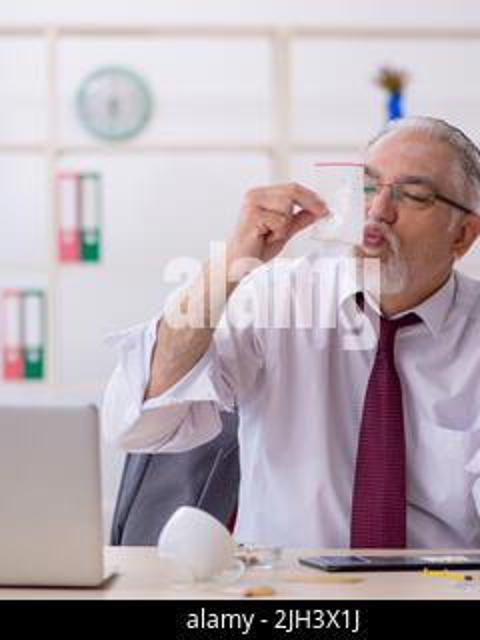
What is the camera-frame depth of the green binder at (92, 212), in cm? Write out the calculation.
Edge pixels: (90, 172), (90, 263)
Real size parallel to the image plane ≈ 28.6 cm
Size in pixels = 263 − 172 = 91 px
Focal length ≈ 1430 px
Depth = focal length × real size / size in pixels = 1430 × 28.6 / 91 = 449.4 cm
